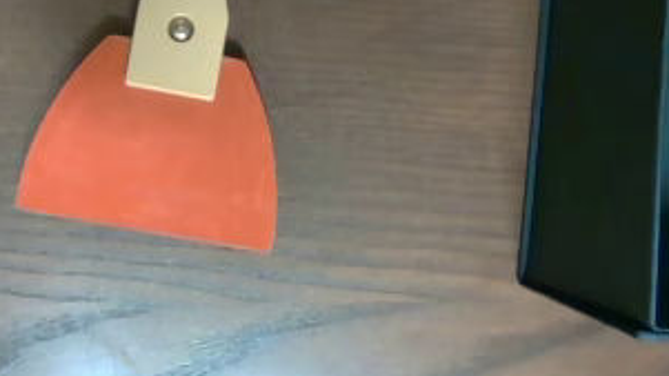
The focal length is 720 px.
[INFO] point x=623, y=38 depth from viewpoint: 10 in
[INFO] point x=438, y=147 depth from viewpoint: 12 in
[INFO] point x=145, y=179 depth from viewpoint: 10 in
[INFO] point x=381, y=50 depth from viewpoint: 12 in
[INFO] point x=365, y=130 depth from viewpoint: 12 in
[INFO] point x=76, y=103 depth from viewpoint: 10 in
